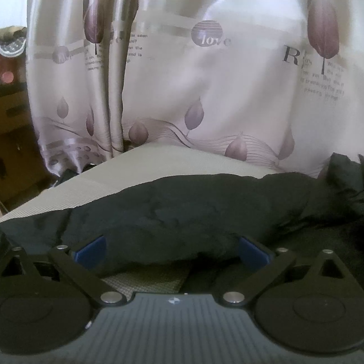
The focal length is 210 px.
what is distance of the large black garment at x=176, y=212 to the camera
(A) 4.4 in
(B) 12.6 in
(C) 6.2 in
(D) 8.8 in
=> D
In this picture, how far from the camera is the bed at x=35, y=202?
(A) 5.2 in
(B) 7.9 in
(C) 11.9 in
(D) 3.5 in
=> C
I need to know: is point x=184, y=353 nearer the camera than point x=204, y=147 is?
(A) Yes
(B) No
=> A
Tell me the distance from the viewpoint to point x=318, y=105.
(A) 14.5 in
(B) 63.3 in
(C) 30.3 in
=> A
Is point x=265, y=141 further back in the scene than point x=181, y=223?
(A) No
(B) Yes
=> B
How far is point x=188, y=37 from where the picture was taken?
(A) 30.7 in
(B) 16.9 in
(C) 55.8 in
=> B
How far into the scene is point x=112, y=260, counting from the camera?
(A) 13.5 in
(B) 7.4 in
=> B
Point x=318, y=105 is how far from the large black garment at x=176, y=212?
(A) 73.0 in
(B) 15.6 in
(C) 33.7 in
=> B
